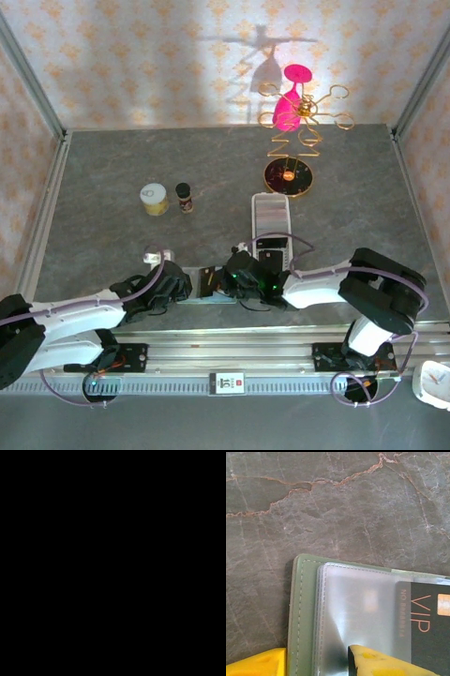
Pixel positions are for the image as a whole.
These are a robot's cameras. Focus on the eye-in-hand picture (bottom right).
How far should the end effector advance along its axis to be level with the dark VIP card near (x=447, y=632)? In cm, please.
Something like 3.2 cm.

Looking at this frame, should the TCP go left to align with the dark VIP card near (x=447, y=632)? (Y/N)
N

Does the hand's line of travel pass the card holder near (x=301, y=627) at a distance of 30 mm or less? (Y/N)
Y

